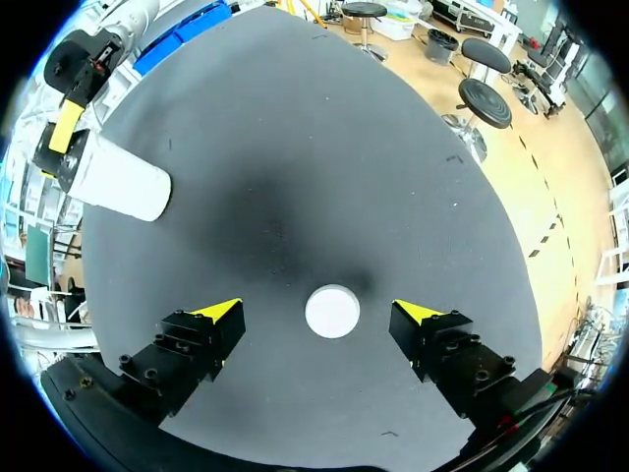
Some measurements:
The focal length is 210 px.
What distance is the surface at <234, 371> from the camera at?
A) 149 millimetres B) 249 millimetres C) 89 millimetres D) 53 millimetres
A)
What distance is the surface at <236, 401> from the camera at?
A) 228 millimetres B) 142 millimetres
B)
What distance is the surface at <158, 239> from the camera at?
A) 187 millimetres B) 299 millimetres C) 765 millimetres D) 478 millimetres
A)
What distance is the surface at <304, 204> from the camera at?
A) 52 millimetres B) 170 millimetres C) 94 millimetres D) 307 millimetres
B)
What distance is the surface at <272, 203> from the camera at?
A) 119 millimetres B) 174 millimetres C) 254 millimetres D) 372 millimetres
B)
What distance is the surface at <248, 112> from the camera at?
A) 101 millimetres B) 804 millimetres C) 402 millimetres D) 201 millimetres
D)
